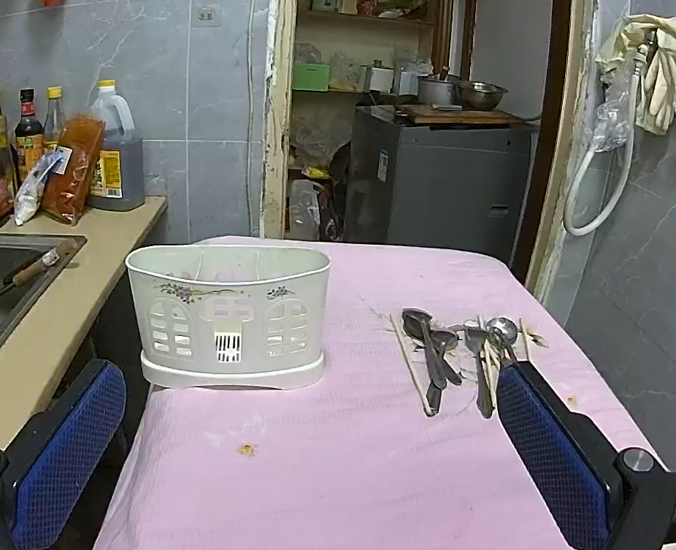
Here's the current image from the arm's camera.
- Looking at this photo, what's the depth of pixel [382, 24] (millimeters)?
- Approximately 2011mm
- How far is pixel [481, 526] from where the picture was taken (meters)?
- Approximately 0.300m
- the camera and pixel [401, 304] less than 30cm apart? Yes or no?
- No
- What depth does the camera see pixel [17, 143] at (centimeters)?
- Approximately 72.4cm
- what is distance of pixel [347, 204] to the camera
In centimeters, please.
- Approximately 186.9cm
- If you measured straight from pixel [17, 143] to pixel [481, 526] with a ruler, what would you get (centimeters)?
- Approximately 98.9cm
